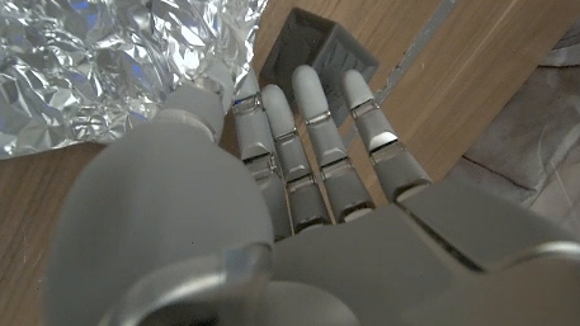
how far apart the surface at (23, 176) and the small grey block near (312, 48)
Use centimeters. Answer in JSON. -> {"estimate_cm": 20.0}
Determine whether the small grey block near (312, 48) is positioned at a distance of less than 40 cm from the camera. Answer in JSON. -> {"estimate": true}
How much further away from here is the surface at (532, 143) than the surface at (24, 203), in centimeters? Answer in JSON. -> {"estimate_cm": 24.7}
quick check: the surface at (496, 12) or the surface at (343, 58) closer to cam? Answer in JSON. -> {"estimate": "surface at (343, 58)"}
